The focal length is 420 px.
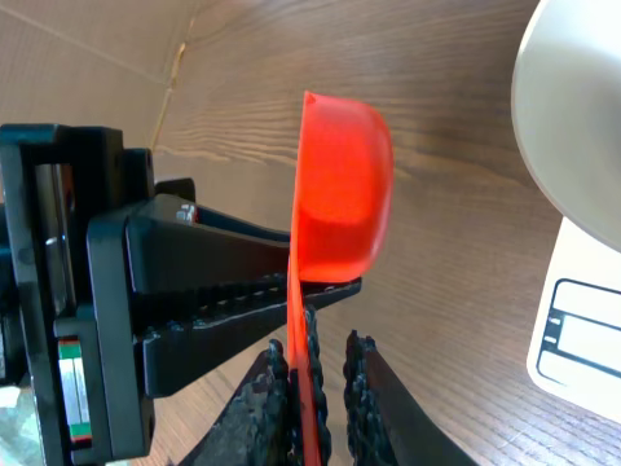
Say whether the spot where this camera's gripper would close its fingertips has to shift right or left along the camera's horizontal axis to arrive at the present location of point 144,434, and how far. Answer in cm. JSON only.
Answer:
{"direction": "left", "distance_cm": 4.4}

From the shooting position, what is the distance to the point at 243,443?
0.203ft

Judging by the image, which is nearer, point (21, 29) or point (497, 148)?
point (497, 148)

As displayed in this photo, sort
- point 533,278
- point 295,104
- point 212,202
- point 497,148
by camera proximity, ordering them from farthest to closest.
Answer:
point 212,202
point 295,104
point 497,148
point 533,278

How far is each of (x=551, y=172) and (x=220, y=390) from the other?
1.314 ft

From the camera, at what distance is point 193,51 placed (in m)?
0.738

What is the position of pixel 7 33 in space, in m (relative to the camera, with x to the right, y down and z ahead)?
(-0.453, -0.299, 0.613)

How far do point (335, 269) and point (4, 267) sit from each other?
88 millimetres

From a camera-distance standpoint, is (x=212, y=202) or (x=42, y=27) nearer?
(x=212, y=202)

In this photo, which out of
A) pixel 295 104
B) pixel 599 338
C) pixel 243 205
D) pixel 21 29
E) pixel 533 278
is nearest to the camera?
pixel 599 338

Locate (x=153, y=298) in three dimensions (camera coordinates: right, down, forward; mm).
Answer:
(-46, 19, 122)

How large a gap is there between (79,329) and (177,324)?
0.025 m

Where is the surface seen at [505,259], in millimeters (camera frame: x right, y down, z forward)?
(125, 17, 270)

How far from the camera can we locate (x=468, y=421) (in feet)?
0.870

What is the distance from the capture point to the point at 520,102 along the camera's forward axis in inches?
7.09

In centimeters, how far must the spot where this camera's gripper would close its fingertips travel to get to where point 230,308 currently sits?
4.4

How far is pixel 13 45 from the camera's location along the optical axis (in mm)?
620

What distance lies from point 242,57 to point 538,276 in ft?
1.633

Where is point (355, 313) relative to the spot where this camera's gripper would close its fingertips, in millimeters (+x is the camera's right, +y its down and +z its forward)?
(39, 33, 255)

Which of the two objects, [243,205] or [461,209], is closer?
[461,209]

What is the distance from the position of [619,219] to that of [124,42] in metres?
0.773

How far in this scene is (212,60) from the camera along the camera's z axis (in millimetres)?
668

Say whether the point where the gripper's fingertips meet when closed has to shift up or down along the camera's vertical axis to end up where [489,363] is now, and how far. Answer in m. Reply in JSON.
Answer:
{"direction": "down", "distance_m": 0.047}

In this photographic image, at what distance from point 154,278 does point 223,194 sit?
1.482 ft

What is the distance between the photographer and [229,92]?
0.602 metres

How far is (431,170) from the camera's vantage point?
326 mm

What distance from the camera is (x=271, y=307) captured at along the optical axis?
0.133 metres
